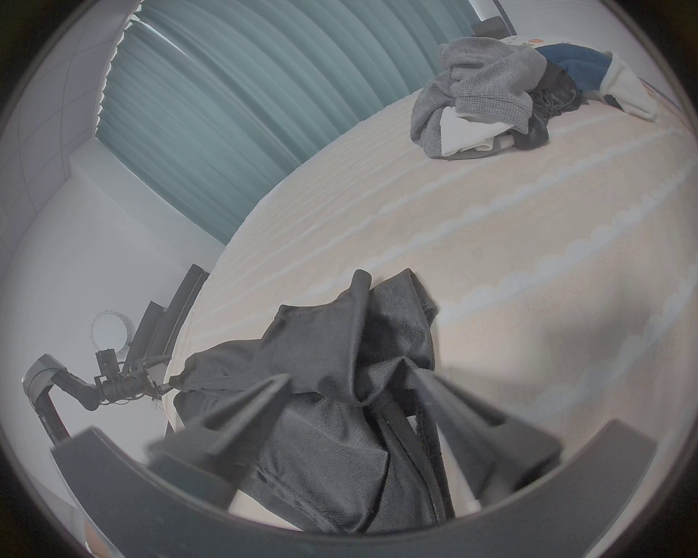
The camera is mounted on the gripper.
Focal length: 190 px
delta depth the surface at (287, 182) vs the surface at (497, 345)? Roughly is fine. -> 916 mm
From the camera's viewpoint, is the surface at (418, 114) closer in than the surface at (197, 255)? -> yes
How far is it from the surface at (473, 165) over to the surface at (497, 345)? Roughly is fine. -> 206 mm
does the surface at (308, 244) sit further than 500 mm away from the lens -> no
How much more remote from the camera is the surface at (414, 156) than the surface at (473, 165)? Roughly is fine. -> 92 mm
